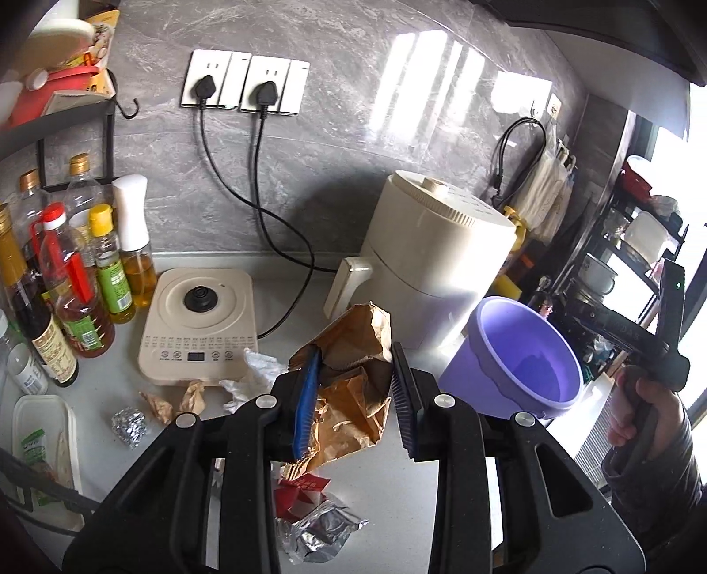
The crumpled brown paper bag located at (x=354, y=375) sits 113mm from the camera.
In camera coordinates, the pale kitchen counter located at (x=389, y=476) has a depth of 270mm.
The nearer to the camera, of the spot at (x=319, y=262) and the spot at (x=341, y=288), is the spot at (x=341, y=288).
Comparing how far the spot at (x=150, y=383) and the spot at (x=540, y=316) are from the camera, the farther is the spot at (x=540, y=316).
